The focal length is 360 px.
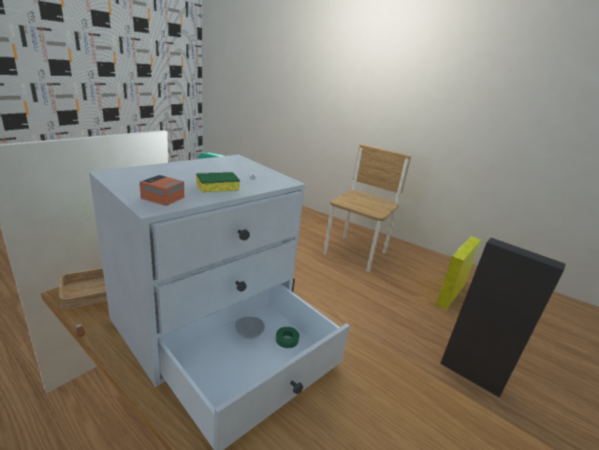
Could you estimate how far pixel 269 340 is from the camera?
1054 mm

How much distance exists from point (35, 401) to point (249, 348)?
1164 millimetres

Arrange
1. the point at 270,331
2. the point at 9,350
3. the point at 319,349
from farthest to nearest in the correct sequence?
the point at 9,350 > the point at 270,331 > the point at 319,349

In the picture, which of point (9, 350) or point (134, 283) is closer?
point (134, 283)

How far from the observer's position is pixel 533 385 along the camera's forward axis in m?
1.910

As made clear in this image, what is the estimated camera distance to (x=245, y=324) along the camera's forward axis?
3.584 ft

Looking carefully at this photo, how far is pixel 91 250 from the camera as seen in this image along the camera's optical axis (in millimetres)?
1484

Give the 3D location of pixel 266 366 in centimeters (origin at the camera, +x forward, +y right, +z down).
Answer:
(96.9, -9.0, 38.1)

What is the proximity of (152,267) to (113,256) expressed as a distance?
0.697 ft

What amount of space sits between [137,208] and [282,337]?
555mm

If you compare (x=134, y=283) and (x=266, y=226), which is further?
(x=266, y=226)

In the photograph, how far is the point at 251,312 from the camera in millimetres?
1155

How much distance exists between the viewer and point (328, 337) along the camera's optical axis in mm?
907

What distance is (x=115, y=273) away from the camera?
0.921m

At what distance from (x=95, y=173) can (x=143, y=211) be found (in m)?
0.261

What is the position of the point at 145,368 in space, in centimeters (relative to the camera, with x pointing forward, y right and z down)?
(92.0, -39.5, 36.9)

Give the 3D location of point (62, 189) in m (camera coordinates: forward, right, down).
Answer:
(1.316, -0.871, -0.129)

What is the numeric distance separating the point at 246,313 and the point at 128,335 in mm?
341

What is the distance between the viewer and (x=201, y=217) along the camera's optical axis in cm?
77.8

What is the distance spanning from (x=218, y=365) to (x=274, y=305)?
0.283 metres

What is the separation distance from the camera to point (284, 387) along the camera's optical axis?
837mm

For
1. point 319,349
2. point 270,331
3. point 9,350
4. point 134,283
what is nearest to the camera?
point 134,283

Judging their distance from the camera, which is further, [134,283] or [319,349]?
[319,349]
